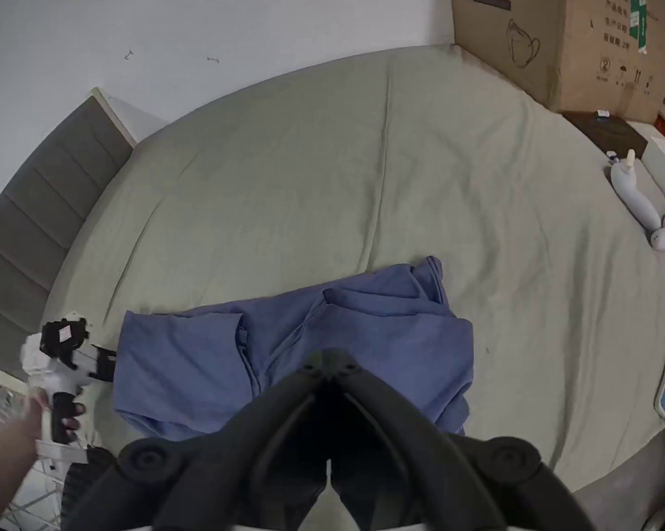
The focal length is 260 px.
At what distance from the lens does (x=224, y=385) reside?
0.24m

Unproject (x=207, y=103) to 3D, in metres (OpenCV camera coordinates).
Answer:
(-0.530, -0.681, 0.875)

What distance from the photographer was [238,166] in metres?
0.48

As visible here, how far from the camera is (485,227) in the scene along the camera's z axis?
28.0 cm

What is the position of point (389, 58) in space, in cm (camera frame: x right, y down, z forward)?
(19.3, -67.1, 65.7)

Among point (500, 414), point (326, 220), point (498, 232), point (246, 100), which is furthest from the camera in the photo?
point (246, 100)

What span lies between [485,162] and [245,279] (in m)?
0.39

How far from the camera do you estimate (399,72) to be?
1.867ft

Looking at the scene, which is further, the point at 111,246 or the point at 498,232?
the point at 111,246

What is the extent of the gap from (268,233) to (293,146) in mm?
215

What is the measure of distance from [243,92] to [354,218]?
82.9 cm

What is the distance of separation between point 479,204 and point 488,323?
0.519 feet

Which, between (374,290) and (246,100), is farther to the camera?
(246,100)

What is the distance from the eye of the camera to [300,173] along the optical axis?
0.41 m

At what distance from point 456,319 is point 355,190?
8.85 inches

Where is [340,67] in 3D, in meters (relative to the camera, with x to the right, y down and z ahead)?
(0.031, -0.647, 0.689)

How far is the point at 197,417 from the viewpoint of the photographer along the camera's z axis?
22.2cm

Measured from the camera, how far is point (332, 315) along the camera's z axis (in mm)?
245

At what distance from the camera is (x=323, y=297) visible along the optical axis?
0.901 ft

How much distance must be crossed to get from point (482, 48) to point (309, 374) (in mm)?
957

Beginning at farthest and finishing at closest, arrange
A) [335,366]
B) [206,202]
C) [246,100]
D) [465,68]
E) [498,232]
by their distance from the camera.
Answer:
1. [246,100]
2. [465,68]
3. [206,202]
4. [498,232]
5. [335,366]

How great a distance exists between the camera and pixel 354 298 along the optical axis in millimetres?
258

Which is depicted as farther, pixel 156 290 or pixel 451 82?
pixel 451 82
